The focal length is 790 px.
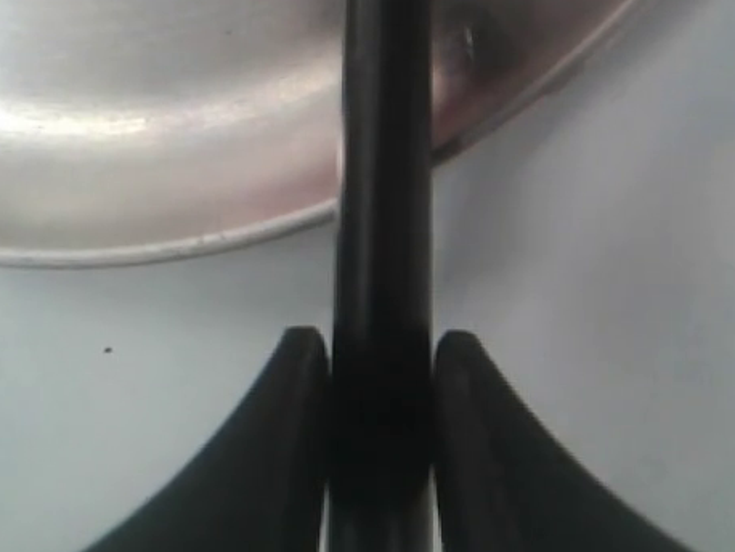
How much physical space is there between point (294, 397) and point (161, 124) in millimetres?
69

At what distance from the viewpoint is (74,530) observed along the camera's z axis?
0.580 feet

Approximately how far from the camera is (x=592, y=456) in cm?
16.5

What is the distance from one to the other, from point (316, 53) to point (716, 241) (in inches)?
3.27

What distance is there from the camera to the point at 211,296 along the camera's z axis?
0.16m

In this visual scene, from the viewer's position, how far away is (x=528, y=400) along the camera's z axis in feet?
0.53

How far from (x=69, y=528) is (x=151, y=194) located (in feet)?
0.26

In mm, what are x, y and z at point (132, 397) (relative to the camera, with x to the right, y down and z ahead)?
(-49, 25, 167)

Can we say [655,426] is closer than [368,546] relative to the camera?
No

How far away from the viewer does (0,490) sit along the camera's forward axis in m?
0.17

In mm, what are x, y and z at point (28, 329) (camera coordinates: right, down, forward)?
(-69, 11, 163)

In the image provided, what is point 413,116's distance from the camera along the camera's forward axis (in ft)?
0.39

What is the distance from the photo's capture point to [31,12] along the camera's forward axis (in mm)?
141

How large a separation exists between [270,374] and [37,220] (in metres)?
0.07

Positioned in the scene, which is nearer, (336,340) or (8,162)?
(336,340)

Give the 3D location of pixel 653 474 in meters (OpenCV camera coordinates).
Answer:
(0.058, 0.040, 0.165)

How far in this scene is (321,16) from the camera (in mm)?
139

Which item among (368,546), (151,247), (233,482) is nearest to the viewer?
(233,482)

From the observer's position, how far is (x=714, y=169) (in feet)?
0.48

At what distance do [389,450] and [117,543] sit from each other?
0.04 meters

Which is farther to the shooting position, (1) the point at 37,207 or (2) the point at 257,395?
(1) the point at 37,207

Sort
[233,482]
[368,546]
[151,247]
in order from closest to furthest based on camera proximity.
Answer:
[233,482] → [368,546] → [151,247]

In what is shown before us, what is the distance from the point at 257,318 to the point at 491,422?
0.255 feet
